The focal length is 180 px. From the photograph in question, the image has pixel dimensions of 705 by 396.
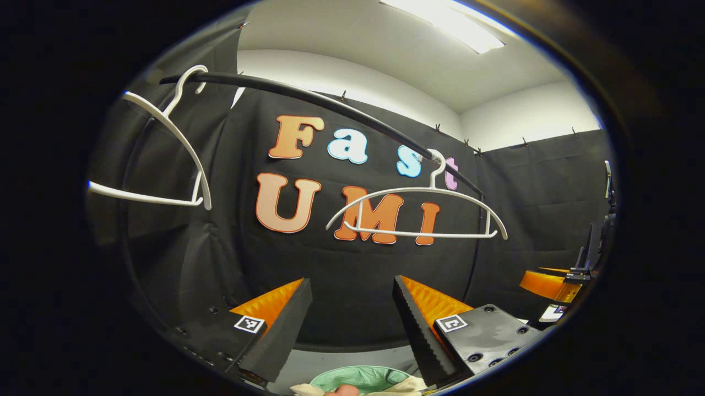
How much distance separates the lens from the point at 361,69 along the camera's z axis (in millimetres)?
1438

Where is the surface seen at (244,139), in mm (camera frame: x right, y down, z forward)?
(-614, -387, 817)

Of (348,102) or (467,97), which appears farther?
(467,97)

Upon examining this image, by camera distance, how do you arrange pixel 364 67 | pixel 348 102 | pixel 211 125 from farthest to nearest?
pixel 364 67, pixel 348 102, pixel 211 125

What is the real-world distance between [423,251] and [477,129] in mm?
2084

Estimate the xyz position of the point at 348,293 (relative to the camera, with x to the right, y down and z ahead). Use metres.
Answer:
(-0.019, 0.567, 0.810)

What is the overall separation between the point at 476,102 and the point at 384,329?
3.025 m

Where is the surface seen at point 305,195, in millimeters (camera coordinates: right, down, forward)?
(-227, -23, 838)

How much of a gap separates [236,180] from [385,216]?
0.826 m

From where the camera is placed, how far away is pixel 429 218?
36.63 inches

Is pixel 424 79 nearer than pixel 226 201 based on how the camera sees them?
No

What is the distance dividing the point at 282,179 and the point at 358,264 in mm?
618

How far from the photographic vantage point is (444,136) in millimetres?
1165

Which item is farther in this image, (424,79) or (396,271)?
(424,79)

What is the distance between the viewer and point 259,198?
2.599 ft

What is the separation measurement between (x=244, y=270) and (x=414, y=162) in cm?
117.7

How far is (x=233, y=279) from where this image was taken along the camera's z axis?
0.705 meters

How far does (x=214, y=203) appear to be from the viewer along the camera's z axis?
70.1cm

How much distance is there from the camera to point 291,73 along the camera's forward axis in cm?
113.8

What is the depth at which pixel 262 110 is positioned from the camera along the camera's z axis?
84.0 centimetres

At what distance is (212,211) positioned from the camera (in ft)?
2.251

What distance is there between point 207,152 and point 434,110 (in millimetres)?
2332

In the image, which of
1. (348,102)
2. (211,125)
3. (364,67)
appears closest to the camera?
(211,125)
